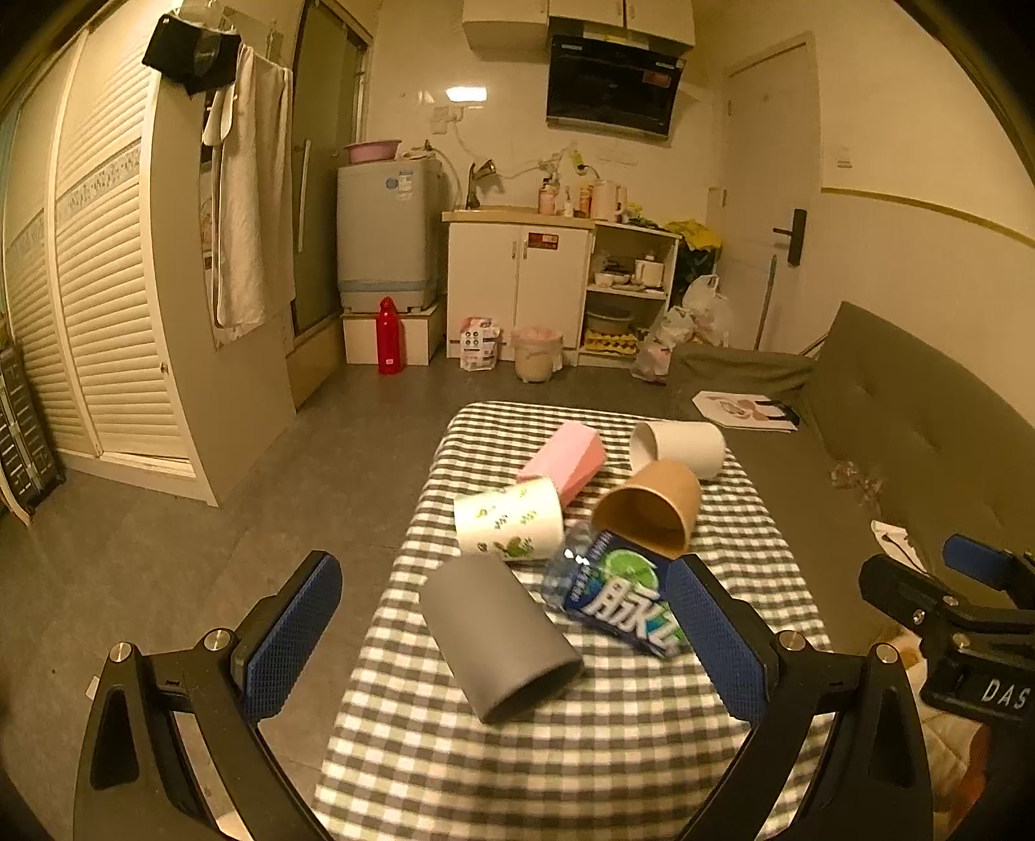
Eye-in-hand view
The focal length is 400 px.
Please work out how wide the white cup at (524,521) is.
8.2 centimeters
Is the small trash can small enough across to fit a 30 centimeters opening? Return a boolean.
true
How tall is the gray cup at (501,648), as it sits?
6.6 centimeters
